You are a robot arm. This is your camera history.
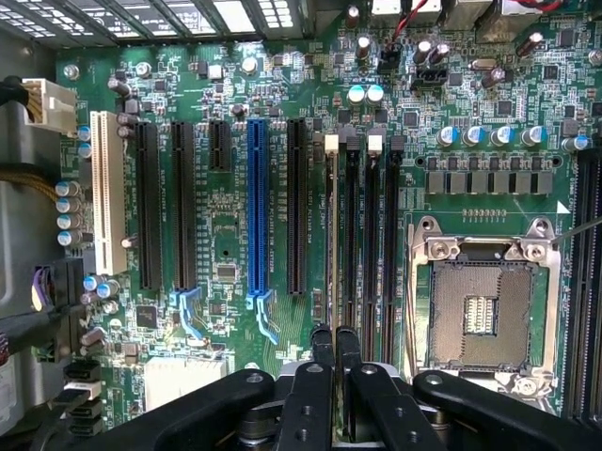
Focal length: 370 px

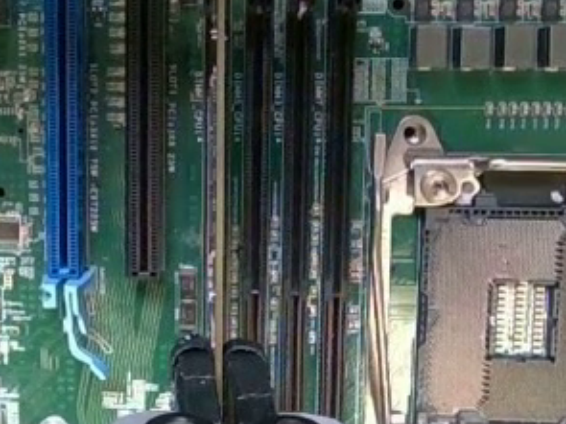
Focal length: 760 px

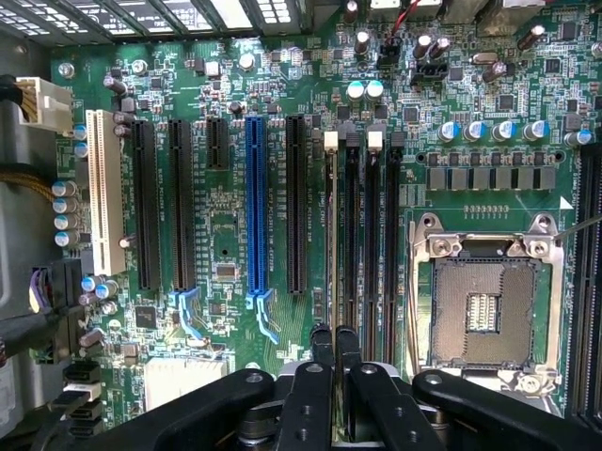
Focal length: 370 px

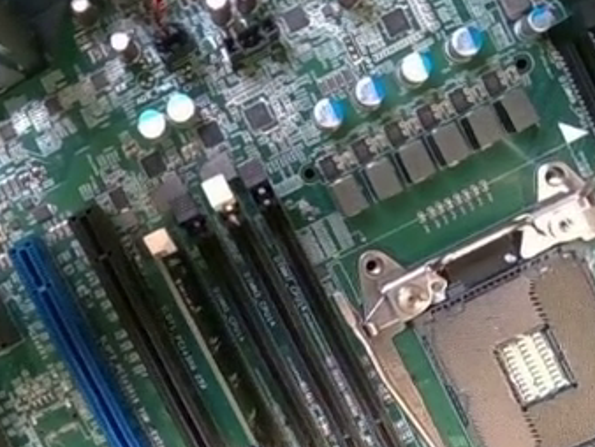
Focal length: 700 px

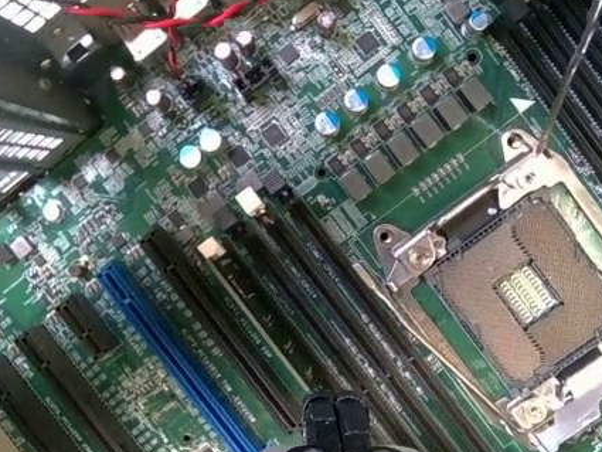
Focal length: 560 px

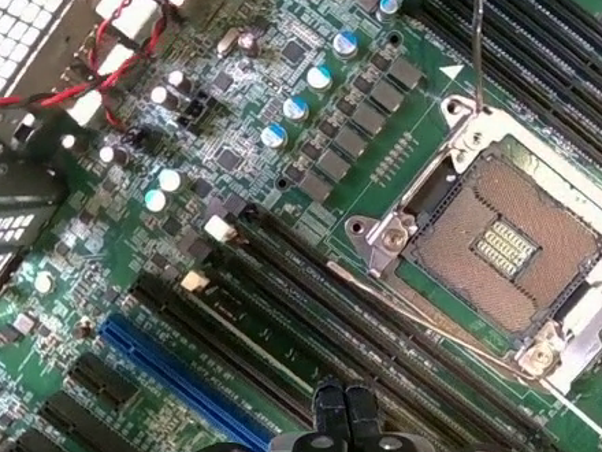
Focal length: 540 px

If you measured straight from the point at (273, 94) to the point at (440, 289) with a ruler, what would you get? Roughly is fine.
Straight line: 10 cm.
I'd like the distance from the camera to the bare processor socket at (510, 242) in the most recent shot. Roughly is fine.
20 cm, roughly.
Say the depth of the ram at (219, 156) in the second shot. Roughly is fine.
Maybe 19 cm.
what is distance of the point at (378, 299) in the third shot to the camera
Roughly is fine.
19 cm, roughly.
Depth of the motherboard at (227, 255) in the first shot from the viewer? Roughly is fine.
It's 20 cm away.
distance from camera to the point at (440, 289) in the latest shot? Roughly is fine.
I'd say 20 cm.
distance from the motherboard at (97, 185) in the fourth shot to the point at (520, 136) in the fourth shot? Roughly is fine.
It comes to 12 cm.
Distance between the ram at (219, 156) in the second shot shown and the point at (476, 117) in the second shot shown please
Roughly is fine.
They're about 7 cm apart.
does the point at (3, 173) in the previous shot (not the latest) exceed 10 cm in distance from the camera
yes
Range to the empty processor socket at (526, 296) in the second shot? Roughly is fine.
Close to 21 cm.
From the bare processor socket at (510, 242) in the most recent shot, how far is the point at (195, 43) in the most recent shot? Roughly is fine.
About 14 cm.
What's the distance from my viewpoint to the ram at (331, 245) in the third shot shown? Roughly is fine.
Around 19 cm.
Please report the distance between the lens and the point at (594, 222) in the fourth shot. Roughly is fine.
Looks like 21 cm.
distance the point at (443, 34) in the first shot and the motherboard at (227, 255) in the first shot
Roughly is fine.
16 cm
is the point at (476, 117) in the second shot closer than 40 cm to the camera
yes
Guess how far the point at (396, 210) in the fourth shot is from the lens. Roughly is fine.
21 cm, roughly.
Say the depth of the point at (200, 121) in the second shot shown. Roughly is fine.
Maybe 19 cm.
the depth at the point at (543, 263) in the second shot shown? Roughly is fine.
Roughly 21 cm.
